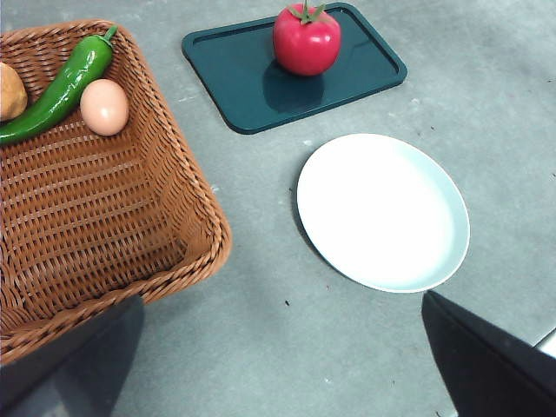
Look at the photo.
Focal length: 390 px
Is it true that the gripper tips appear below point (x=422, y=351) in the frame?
No.
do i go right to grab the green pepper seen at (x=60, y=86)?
no
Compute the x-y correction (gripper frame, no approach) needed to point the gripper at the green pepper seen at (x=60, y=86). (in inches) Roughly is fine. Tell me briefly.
The gripper should go 8 in left and 2 in up.
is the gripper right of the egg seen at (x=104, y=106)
yes
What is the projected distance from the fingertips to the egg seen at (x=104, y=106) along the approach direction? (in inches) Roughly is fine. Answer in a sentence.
The gripper's remaining advance to be level with the egg seen at (x=104, y=106) is 11 in.
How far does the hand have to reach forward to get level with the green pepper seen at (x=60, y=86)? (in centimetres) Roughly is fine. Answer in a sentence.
In the gripper's forward direction, the gap from the tips to the green pepper seen at (x=60, y=86) measures 29 cm.
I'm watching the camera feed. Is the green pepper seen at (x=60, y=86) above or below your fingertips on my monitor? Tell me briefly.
In the picture, the green pepper seen at (x=60, y=86) is above the fingertips.
